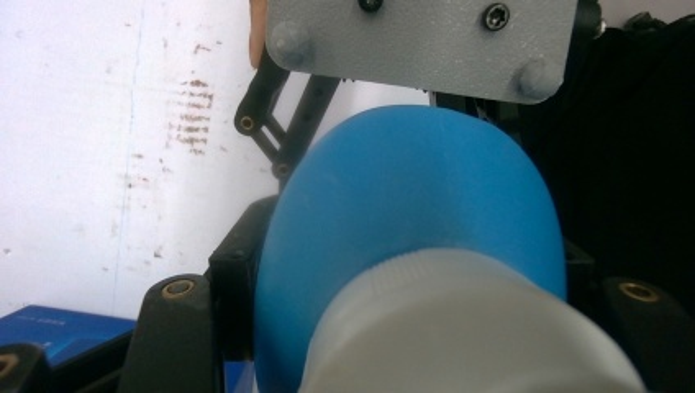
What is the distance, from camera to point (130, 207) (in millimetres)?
364

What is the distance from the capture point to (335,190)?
0.08m

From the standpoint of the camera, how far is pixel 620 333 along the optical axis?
0.225 feet

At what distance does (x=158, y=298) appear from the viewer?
78 millimetres

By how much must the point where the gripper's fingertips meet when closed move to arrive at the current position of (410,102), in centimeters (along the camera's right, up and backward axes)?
(5.2, 10.1, -23.7)

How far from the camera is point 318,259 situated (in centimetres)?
7.9

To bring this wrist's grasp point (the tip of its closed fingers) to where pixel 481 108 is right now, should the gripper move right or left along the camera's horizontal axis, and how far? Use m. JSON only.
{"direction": "right", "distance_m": 0.038}

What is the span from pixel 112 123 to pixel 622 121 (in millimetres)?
512

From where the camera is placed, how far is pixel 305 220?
0.08 m

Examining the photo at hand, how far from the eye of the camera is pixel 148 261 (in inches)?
14.62

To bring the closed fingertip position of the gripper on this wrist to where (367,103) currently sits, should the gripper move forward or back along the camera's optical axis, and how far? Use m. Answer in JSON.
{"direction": "forward", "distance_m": 0.241}

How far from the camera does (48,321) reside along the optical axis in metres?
0.35

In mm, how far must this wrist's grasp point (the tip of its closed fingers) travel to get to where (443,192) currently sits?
37

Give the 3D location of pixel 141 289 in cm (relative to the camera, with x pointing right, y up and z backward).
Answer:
(-21.9, -9.8, -37.5)

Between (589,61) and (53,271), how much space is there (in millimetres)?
631

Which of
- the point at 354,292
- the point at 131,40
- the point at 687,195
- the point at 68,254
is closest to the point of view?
the point at 354,292

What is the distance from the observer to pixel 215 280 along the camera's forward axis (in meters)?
0.09

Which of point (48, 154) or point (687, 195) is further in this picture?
point (48, 154)

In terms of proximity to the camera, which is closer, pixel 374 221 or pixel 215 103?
pixel 374 221

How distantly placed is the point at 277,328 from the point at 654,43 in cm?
47.7

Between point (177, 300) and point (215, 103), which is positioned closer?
point (177, 300)

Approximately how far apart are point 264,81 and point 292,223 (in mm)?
64

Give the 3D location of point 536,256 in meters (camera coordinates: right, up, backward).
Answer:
(0.044, -0.014, -0.082)

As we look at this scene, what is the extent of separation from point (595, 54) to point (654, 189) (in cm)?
17.4

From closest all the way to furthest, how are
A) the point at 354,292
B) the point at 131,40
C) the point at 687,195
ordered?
the point at 354,292 → the point at 687,195 → the point at 131,40

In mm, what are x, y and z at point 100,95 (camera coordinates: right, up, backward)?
(-244, 100, -349)
